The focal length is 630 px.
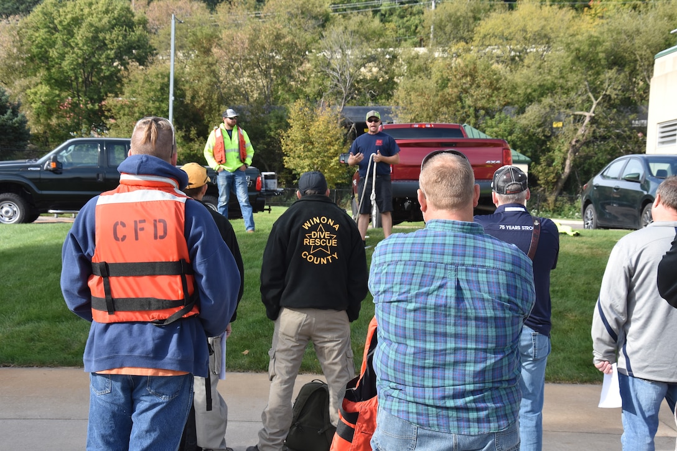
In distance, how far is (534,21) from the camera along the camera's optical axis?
42.3 m

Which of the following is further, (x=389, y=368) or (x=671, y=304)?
(x=671, y=304)

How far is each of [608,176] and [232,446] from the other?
10.6m

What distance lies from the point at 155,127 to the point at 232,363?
3.66 metres

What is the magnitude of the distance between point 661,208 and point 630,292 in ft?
1.55

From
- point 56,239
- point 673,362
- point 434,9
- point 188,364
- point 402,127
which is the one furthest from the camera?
point 434,9

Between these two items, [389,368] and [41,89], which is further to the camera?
[41,89]

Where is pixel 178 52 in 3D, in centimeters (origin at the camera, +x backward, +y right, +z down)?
(-4431, -1135, -1225)

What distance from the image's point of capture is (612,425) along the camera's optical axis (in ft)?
16.3

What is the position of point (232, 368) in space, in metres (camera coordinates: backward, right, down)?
(-6.05, -1.03, 1.39)

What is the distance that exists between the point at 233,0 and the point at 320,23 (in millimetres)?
8474

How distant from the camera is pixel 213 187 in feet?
43.2

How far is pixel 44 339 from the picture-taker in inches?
254

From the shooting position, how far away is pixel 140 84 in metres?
38.6

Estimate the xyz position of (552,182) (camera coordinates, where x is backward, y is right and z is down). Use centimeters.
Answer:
(-3681, 1262, -253)

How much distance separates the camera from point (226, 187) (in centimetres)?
984

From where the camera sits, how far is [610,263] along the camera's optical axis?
339 centimetres

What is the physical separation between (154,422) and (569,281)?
6.38 meters

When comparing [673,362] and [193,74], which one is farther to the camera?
[193,74]

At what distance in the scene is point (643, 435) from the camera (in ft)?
10.9

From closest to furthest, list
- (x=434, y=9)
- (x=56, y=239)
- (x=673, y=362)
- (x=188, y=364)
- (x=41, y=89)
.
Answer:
(x=188, y=364), (x=673, y=362), (x=56, y=239), (x=41, y=89), (x=434, y=9)

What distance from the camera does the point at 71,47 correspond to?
141 ft

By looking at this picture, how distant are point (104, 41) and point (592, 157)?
109 ft
